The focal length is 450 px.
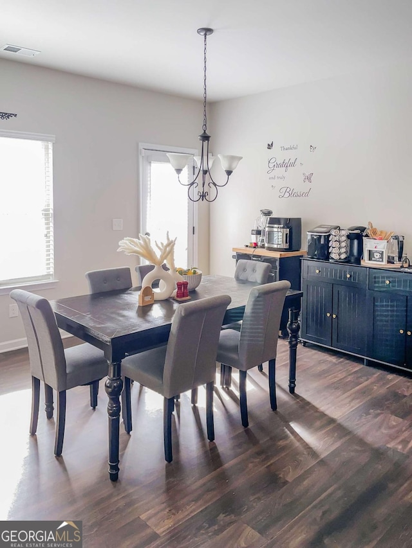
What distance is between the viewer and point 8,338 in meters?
4.36

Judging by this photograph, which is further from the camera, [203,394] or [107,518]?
[203,394]

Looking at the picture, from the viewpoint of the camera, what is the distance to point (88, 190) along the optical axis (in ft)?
15.7

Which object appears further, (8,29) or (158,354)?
(8,29)

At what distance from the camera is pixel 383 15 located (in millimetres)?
3018

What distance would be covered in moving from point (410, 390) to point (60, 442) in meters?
2.63

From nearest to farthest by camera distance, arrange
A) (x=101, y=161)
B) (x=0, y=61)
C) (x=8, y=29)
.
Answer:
(x=8, y=29) < (x=0, y=61) < (x=101, y=161)

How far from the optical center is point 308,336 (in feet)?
15.0

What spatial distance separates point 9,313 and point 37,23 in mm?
2530

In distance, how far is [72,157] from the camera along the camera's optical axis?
4.62 m

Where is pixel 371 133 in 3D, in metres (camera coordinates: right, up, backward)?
(1.58, 1.35, -4.33)

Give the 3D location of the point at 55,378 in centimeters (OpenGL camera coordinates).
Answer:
(-85, -59, -257)

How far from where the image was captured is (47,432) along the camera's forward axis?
2.87m

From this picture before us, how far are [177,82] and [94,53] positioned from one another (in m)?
1.15

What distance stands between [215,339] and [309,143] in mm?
2959

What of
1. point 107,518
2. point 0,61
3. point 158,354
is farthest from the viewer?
point 0,61

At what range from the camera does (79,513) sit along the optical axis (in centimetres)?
214

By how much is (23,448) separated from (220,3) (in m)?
3.01

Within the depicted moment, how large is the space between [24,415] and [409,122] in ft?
13.0

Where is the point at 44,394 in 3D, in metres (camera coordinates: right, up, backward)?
(-1.16, -0.87, -3.28)

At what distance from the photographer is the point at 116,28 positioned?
130 inches

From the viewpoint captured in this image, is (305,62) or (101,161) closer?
(305,62)

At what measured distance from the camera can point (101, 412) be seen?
124 inches
